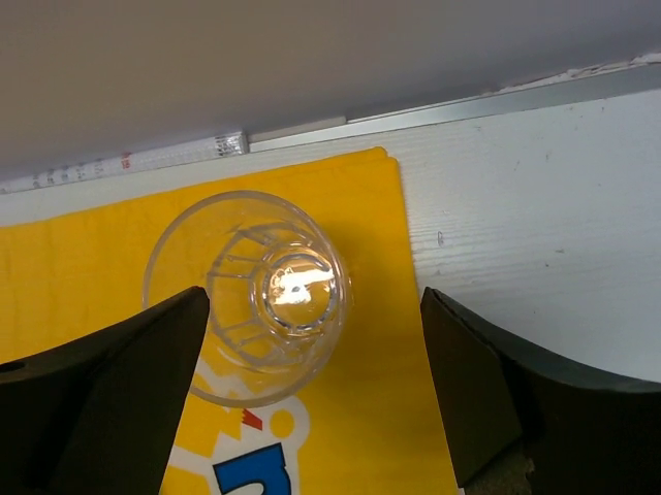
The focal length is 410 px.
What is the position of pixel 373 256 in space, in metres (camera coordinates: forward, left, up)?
(0.237, -0.025, -0.001)

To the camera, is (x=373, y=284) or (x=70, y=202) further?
(x=70, y=202)

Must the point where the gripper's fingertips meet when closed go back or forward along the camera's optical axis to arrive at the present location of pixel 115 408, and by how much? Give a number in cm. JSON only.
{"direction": "back", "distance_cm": 6.2}

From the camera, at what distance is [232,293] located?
24.7 centimetres

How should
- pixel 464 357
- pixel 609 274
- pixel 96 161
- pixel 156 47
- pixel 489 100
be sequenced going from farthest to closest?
1. pixel 96 161
2. pixel 489 100
3. pixel 609 274
4. pixel 156 47
5. pixel 464 357

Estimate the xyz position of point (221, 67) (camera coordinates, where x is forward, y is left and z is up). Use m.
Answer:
(0.197, 0.054, 0.092)

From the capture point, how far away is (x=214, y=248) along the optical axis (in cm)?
24.8

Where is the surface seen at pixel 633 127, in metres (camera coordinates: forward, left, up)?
(0.218, -0.165, 0.069)

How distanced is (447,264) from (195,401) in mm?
174

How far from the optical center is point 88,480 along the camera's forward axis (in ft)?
0.263

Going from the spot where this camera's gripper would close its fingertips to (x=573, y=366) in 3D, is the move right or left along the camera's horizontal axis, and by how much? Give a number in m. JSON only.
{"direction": "right", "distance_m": 0.055}

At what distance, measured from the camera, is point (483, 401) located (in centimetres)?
9.2

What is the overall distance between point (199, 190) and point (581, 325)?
0.782 feet

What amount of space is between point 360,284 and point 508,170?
0.106 m

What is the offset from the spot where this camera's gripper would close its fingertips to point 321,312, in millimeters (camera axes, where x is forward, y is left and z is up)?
(88, -1, -18)

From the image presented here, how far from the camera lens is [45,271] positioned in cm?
27.8

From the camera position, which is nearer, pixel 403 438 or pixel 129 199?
pixel 403 438

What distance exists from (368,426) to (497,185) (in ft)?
0.511

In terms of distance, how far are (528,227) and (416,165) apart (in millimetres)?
72

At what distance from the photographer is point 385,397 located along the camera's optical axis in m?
0.229

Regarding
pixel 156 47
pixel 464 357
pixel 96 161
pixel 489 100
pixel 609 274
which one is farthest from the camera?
pixel 96 161

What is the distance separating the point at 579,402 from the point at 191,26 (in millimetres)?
185

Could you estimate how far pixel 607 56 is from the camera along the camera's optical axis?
0.745 ft

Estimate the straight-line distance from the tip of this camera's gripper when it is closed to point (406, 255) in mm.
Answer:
99

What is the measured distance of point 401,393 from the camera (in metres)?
0.227

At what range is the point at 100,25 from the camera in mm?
160

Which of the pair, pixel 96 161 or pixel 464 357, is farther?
pixel 96 161
